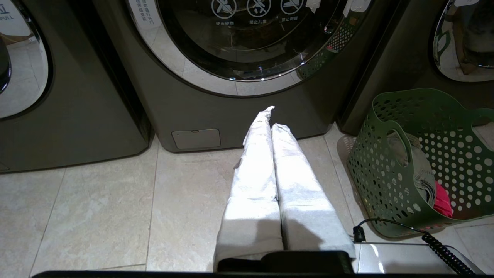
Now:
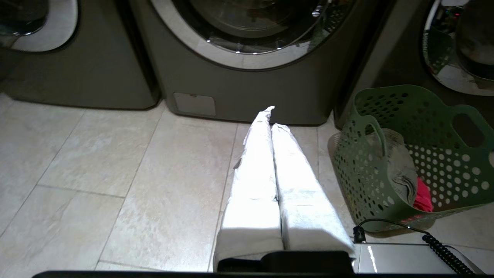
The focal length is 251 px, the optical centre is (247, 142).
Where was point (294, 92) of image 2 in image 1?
[303, 108]
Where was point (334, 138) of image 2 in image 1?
[343, 143]
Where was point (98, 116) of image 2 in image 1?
[83, 175]
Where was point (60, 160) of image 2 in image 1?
[51, 239]
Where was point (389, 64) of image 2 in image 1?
[398, 65]
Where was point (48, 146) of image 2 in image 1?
[30, 225]
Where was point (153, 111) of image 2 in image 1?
[146, 154]
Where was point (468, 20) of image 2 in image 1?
[475, 15]
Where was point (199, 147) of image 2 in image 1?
[211, 184]
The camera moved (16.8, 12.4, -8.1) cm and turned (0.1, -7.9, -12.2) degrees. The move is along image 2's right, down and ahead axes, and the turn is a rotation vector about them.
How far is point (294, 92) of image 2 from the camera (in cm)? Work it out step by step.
Match in image 1: (303, 108)
Lens distortion: small
Without the rotation = (303, 108) rotated by (-0.1, 7.9, 12.2) degrees = (347, 124)
Parallax in x = 347 - 294 = 53 px
Pixels from centre = 347 - 247 = 100 px
Depth = (focal length * move right - pixels from centre * move ahead) / parallax = (251 * 16.8 - 100 * (-8.1)) / 53 = (4216.8 - (-810)) / 53 = 5026.8 / 53 = 94.8 cm
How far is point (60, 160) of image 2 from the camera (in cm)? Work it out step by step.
Match in image 1: (51, 239)
Lens distortion: small
Without the rotation = (51, 239) rotated by (-0.1, 7.9, 12.2) degrees = (87, 194)
Parallax in y = 194 - 160 = 34 px
Pixels from centre = 194 - 142 = 52 px
Depth = (focal length * move down - pixels from centre * move ahead) / parallax = (251 * 12.4 - 52 * (-8.1)) / 34 = (3112.4 - (-421.2)) / 34 = 3533.6 / 34 = 103.9 cm
